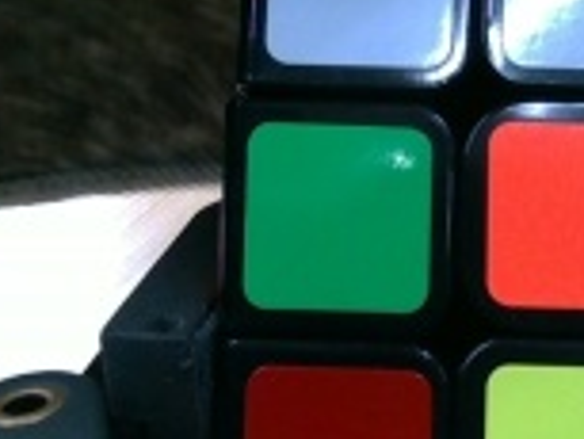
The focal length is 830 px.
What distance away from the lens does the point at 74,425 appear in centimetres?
7.2

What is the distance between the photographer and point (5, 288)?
24.9cm

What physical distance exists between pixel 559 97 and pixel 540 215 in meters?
0.011

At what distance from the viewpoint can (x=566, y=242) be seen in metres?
0.070

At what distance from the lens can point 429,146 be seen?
7.3cm

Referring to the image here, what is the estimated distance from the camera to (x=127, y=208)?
0.262 metres

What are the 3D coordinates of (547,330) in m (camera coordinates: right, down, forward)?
(0.023, 0.010, 0.071)

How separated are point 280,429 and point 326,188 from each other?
2.2cm

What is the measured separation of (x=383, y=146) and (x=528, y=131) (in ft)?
0.042

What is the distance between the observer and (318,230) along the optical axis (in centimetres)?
7.5

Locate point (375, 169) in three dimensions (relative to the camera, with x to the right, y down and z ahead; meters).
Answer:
(0.008, -0.004, 0.074)

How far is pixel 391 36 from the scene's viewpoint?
2.89 inches

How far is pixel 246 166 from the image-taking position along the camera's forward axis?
0.076 metres

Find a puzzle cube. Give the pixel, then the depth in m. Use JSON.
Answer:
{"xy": [582, 223], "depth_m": 0.070}
